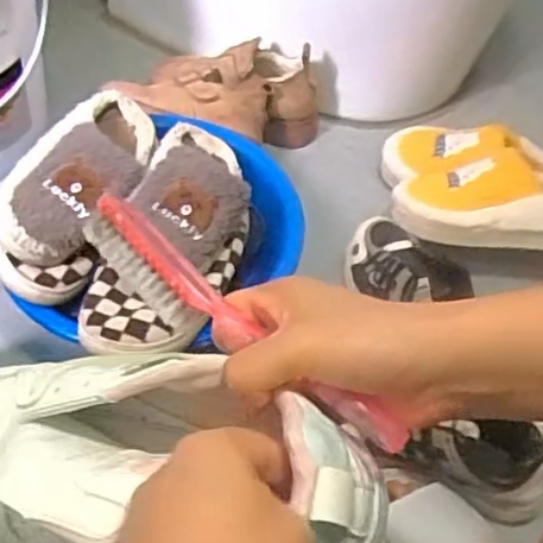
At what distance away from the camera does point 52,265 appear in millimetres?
759

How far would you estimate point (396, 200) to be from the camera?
3.106 ft

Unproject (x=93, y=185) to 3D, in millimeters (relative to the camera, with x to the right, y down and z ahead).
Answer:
(-182, -87, 769)

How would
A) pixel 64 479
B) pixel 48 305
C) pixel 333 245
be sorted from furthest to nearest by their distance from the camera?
pixel 333 245 → pixel 48 305 → pixel 64 479

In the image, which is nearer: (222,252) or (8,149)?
(222,252)

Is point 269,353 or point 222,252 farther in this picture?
point 222,252

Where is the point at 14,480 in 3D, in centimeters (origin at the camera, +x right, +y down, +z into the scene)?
(-10.8, 8.8, 31.1)

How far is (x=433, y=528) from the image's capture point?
692 millimetres

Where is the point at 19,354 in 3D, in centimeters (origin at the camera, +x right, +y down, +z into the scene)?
(-28.5, 9.4, 84.0)

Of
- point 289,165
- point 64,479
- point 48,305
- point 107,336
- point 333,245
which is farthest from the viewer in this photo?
point 289,165

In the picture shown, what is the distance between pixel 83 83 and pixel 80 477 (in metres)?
0.86

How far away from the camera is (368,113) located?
1.14 metres

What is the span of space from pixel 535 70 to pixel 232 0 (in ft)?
1.55

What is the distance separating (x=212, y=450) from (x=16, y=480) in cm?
10.0

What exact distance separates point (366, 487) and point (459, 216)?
0.61 meters

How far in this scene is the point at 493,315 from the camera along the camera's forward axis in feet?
1.08

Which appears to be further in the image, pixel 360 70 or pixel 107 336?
pixel 360 70

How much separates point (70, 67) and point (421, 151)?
0.51 m

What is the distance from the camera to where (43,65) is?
99.4 cm

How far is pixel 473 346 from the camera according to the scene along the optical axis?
1.068 ft

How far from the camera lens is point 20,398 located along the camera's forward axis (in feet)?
1.19

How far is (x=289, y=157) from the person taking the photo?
41.65 inches
